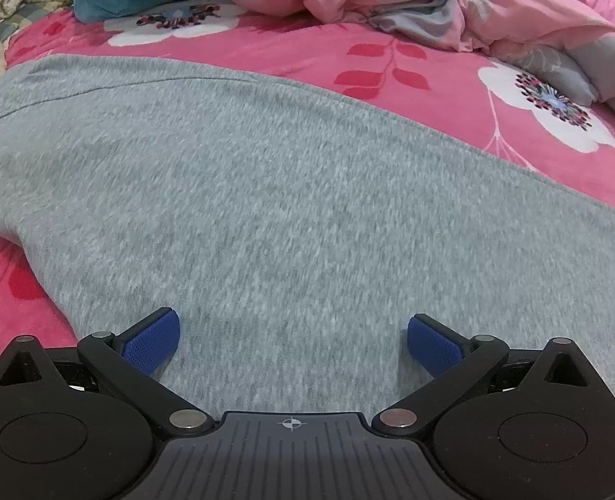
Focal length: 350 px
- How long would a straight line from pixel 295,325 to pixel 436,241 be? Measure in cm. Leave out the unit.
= 9.3
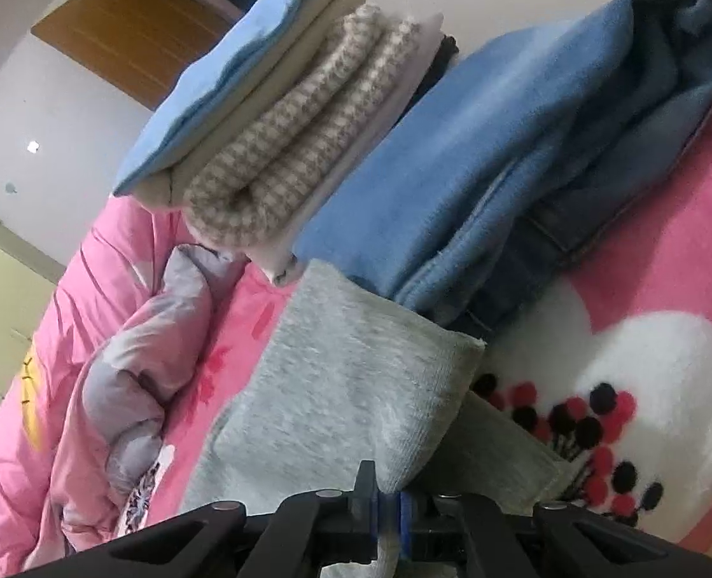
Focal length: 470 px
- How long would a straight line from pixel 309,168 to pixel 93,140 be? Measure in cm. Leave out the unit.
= 258.2
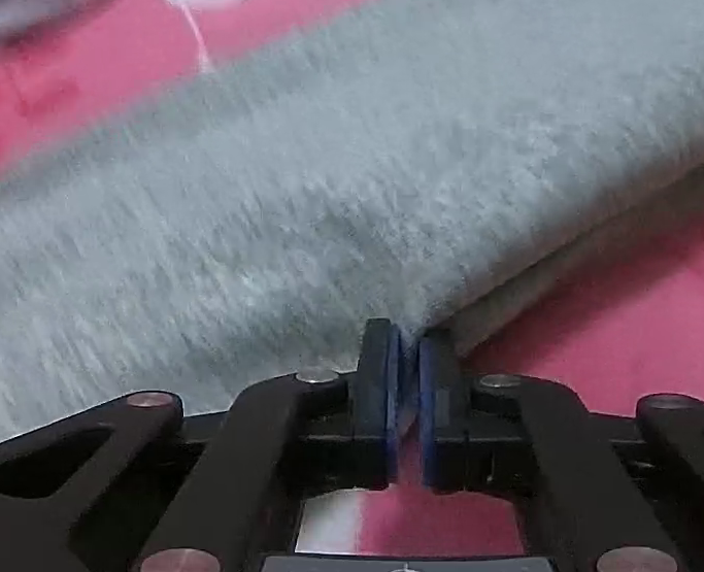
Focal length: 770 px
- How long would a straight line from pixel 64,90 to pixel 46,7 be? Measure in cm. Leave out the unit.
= 12.6
